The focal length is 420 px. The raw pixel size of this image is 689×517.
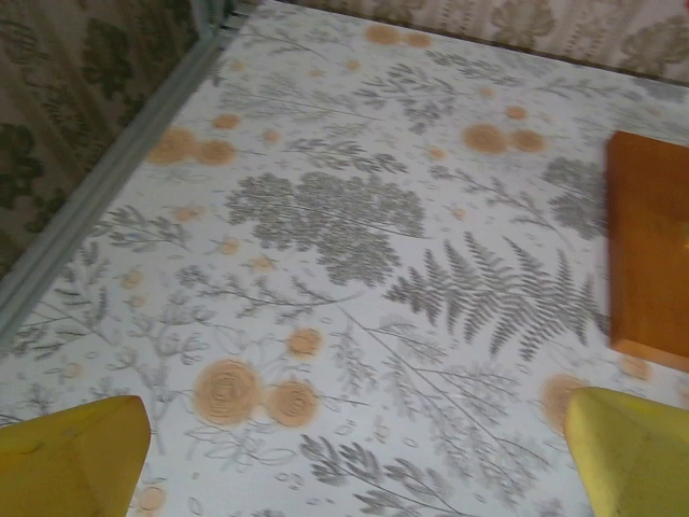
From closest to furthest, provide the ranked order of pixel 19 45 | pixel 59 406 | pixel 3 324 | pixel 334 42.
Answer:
pixel 59 406
pixel 3 324
pixel 19 45
pixel 334 42

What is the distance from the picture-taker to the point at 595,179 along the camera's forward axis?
0.367 meters

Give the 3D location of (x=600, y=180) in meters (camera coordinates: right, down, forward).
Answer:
(0.222, -0.069, 0.366)

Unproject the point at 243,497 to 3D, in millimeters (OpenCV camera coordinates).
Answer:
(-57, 130, 228)

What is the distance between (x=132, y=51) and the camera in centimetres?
41.8

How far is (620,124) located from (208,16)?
0.480 m

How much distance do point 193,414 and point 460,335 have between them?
17.6 centimetres

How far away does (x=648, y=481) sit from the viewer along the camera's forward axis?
0.070 metres

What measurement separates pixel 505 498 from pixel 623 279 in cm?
17.2

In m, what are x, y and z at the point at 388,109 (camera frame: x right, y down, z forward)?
(0.038, -0.143, 0.400)

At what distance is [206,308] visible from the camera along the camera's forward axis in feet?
0.931

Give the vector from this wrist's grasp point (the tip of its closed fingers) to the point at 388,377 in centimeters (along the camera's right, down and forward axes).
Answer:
(2.4, 4.1, 17.2)

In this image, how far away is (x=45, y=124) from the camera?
34.2cm

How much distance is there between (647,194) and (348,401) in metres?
0.294

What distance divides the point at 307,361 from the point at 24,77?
30.3 centimetres

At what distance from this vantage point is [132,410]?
0.089 meters

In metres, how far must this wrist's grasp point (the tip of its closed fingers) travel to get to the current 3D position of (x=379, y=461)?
0.169

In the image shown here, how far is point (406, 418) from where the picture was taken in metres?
0.254

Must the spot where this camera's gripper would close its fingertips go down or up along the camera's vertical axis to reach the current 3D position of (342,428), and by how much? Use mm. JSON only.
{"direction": "down", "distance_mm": 66}

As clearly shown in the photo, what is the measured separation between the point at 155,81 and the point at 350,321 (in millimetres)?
369

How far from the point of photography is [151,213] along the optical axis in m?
0.322

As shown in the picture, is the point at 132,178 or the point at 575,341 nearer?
the point at 575,341

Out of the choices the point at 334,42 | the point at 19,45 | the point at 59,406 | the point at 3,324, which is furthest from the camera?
the point at 334,42

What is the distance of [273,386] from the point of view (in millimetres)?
259

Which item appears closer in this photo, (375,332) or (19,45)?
(375,332)

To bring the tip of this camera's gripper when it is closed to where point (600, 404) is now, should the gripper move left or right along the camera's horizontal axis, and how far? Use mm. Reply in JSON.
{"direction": "right", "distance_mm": 48}

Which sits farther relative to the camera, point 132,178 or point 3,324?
point 132,178
